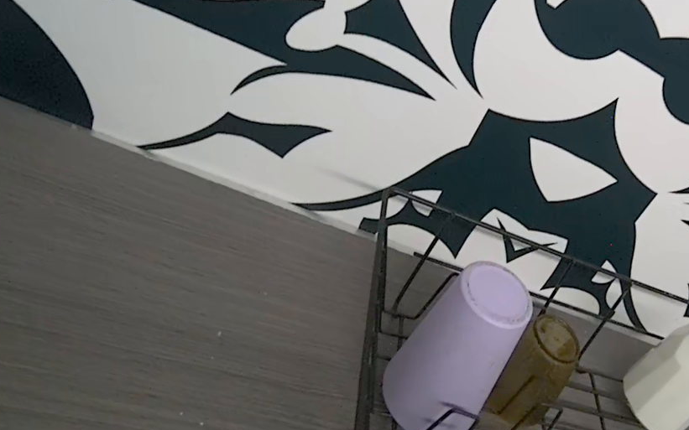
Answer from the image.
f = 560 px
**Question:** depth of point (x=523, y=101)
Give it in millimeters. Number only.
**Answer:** 559

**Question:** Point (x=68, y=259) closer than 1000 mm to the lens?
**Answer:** Yep

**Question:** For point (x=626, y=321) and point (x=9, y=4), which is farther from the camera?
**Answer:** point (x=626, y=321)

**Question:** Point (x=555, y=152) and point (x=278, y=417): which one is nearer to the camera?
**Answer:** point (x=278, y=417)

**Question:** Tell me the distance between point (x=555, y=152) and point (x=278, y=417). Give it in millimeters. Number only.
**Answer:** 366

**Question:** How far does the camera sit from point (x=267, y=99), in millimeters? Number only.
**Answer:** 605

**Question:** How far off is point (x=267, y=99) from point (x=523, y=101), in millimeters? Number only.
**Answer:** 254

